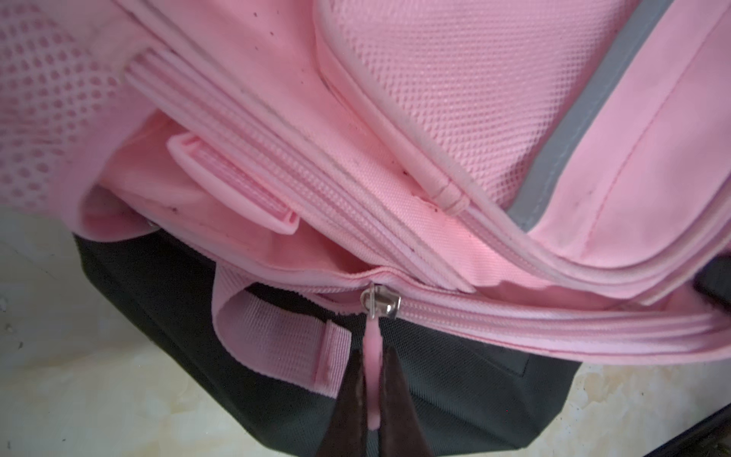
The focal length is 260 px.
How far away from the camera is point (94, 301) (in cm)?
11.7

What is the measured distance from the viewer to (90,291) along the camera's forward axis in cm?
11.7

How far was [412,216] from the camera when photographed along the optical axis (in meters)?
0.076

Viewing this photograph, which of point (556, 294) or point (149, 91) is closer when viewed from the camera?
point (149, 91)

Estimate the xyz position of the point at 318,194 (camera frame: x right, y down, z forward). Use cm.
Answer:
(-1.4, -0.7, 7.4)

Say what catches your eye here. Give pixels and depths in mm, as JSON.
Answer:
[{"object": "backpack", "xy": [435, 98], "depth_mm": 71}]

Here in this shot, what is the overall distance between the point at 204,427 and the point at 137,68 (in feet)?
0.504

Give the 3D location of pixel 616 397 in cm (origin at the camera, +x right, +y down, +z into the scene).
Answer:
(23.7, 15.7, 24.2)

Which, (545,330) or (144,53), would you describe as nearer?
(144,53)

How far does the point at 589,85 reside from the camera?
8.4 cm

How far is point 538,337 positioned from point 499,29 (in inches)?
3.64

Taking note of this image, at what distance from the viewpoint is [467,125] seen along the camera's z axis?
0.238ft

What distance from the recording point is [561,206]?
0.255ft

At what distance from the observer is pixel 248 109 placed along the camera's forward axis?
6.6 centimetres

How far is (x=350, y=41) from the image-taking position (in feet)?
0.221

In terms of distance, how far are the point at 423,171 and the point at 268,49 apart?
5.2 centimetres

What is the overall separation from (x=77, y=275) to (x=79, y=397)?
2.04 inches
